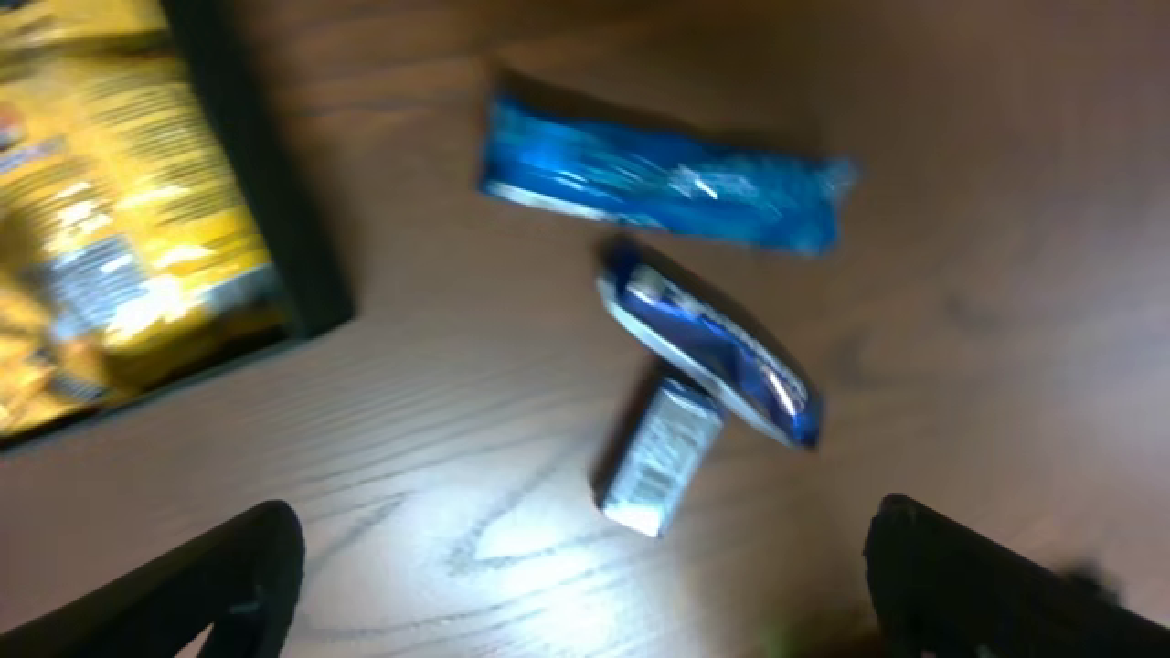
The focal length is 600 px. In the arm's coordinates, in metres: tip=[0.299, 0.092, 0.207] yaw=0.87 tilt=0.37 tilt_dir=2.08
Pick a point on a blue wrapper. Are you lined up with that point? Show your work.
Blue wrapper: at (607, 172)
Spot straight below the gripper: (526, 357)
Error right in the image ≈ 0.035 m
Error up in the image ≈ 0.089 m
Image right, in the arm's axes = (cos(yaw), sin(yaw)) = (cos(0.87), sin(0.87)) = (0.645, 0.764)
Image up, in the arm's axes = (-sin(yaw), cos(yaw)) = (-0.764, 0.645)
Move = error right × image right + error up × image up = 0.035 × (0.645, 0.764) + 0.089 × (-0.764, 0.645) = (-0.045, 0.084) m
Goal = tip + move = (0.299, 0.092) + (-0.045, 0.084) = (0.254, 0.176) m
Length of the move = √((-0.045)² + 0.084²) = 0.095 m
Lined up (within 0.02 m)? 0.095 ≥ 0.02, so no
